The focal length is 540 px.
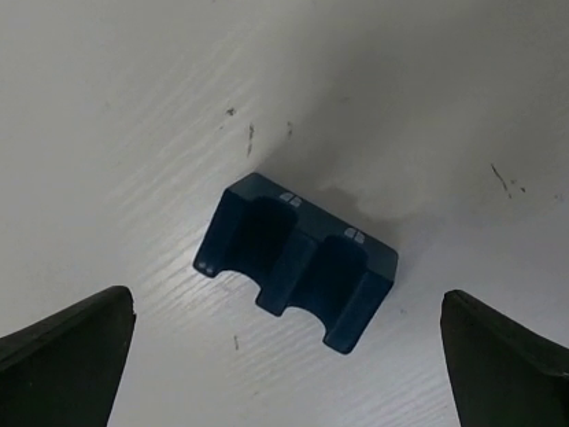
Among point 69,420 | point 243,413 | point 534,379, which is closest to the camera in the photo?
point 534,379

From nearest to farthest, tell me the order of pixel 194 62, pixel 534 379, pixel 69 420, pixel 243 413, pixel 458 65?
pixel 534 379
pixel 69 420
pixel 458 65
pixel 194 62
pixel 243 413

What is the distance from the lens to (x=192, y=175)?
0.199m

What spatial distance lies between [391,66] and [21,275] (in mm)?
173

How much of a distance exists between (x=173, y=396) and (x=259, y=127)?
0.393 feet

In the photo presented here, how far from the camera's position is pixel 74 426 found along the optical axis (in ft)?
0.377

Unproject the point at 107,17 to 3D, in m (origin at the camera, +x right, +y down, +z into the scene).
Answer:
(-0.062, -0.068, 0.192)

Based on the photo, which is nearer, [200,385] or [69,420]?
[69,420]

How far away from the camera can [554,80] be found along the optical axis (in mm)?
161

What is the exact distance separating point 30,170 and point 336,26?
5.18 inches

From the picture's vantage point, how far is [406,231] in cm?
18.4

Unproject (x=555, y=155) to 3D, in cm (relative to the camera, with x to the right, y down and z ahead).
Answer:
(8.5, -1.8, 16.6)

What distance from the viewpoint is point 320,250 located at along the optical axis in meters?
0.169

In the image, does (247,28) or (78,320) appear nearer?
(78,320)

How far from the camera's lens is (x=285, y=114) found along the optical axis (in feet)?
0.606

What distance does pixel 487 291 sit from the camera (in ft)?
0.596

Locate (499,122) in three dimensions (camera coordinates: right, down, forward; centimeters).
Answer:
(6.8, -2.9, 16.8)

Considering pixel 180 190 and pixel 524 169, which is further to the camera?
pixel 180 190

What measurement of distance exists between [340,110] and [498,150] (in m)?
0.052

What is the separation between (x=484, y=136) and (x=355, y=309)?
69mm

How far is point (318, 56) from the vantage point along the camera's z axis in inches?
6.97

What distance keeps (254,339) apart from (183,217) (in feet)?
0.180

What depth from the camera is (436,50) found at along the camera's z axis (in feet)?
0.549
